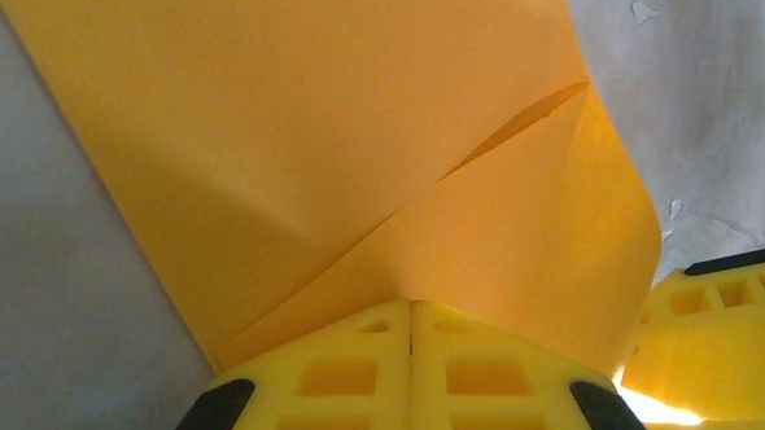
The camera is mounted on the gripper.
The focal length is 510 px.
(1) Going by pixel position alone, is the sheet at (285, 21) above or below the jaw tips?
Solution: above
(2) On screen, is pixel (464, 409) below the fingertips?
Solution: yes
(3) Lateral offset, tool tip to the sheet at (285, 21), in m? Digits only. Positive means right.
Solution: -0.018
